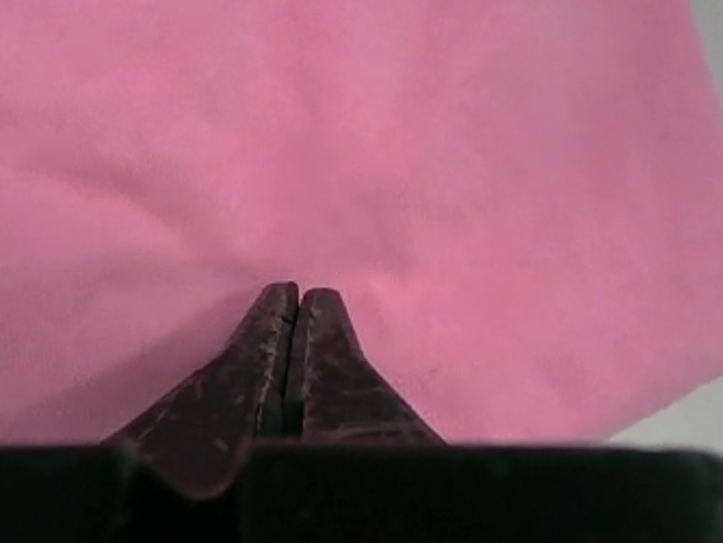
estimated depth of the spot at pixel (488,528): 3.4 centimeters
the spot at pixel (401,310) range from camera: 16.4 centimeters
the spot at pixel (232,401) depth value: 9.4 centimeters
depth reading for the spot at pixel (680,258): 20.5 centimeters
the spot at pixel (317,57) depth: 15.4 centimeters
the spot at pixel (656,228) depth: 20.1 centimeters
